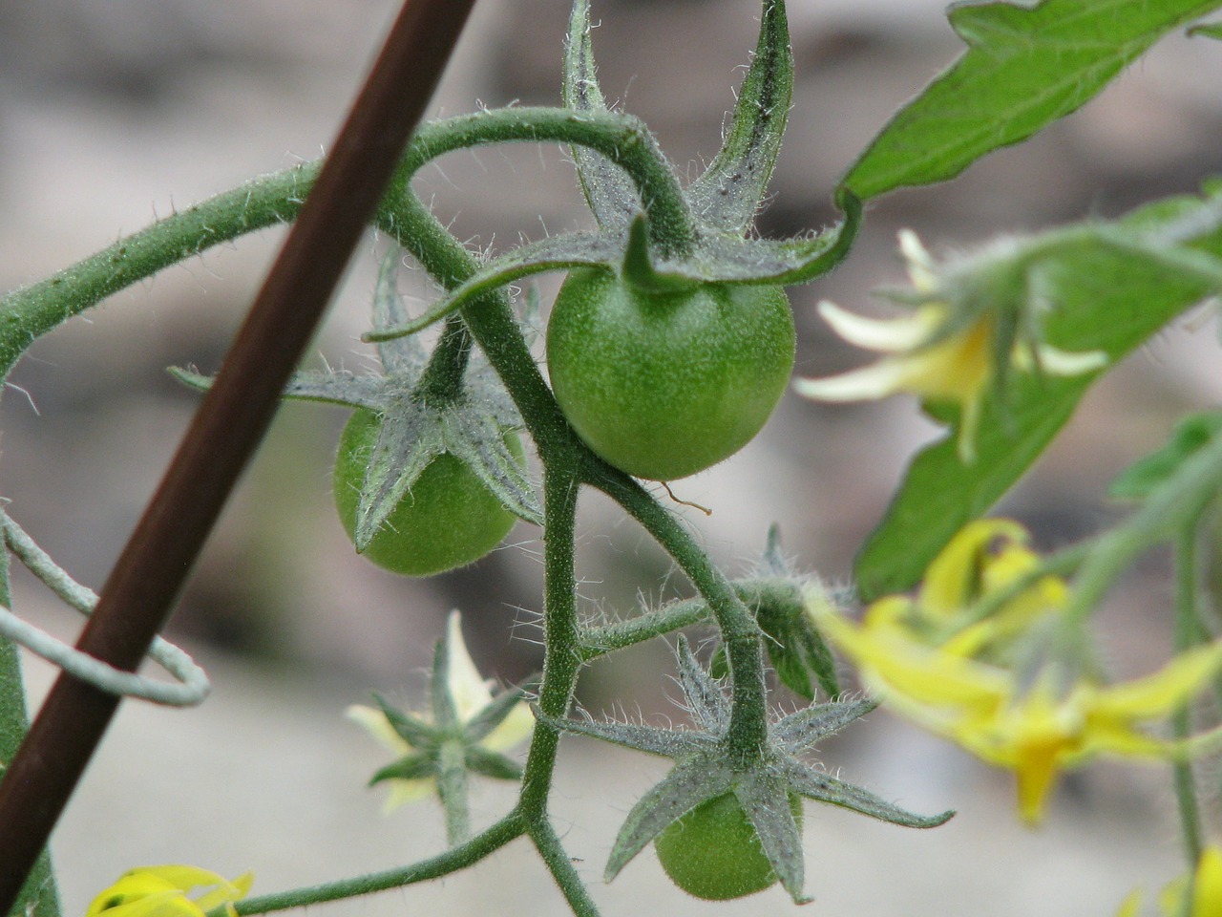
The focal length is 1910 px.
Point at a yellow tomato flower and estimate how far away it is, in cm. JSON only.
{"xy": [933, 352], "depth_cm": 11.7}
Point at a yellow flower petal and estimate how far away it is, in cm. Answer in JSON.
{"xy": [881, 328], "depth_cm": 11.7}
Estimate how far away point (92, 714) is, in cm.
13.2
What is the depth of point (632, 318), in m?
0.154
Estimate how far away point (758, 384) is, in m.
0.157
